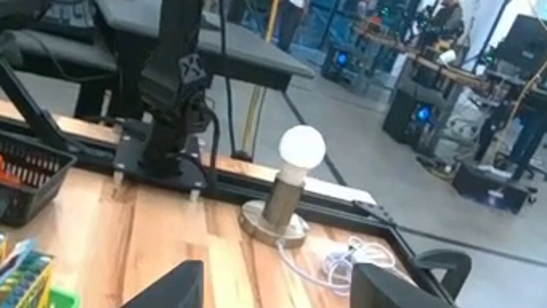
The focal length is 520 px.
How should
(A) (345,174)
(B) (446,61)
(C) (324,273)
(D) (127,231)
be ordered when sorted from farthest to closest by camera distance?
(B) (446,61) → (A) (345,174) → (C) (324,273) → (D) (127,231)

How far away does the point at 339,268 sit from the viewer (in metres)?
0.63

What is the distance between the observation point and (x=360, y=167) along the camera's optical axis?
13.242ft

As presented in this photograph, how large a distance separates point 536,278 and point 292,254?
9.866 ft

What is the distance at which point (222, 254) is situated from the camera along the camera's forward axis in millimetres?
605

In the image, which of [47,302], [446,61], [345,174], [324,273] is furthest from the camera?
[446,61]

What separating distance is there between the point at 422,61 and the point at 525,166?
1262 mm

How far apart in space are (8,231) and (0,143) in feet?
0.43

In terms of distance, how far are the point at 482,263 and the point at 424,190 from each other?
40.01 inches

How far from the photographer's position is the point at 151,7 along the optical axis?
49.00 inches

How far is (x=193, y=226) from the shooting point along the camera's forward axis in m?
0.64

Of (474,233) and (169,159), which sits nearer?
(169,159)

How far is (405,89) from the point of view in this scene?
499.3 centimetres

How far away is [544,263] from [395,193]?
1.04 metres

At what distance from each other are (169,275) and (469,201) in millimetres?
4356

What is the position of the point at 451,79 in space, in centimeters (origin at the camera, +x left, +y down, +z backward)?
(-154.7, -64.1, -470.6)

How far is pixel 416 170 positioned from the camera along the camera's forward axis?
445.3cm

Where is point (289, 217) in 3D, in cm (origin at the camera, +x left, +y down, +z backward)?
(-2.1, 8.6, -69.7)

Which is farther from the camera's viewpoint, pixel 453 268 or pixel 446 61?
pixel 446 61

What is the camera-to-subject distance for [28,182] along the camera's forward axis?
58.6 cm

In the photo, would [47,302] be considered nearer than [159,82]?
Yes

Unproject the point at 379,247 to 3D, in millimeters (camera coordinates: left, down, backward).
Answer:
(-151, 136, -749)

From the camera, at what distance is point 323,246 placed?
714mm
